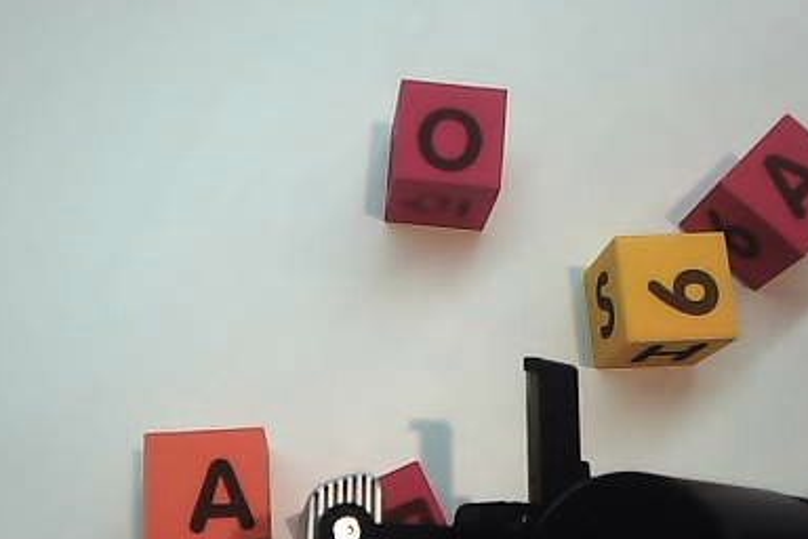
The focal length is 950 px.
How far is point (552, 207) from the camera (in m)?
0.490
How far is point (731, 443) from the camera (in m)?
0.463
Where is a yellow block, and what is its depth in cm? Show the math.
Pixel: (661, 308)
Edge pixels: (588, 304), (733, 296)
Span in the image = √((733 − 588)² + (304 − 296)²) = 145 px
Actual span ≈ 6.5 cm
Depth = focal length × actual span ÷ span in the image = 950 × 6.5 ÷ 145 = 42.6 cm
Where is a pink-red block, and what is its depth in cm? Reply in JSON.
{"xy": [409, 497], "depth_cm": 42.8}
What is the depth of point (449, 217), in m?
0.472
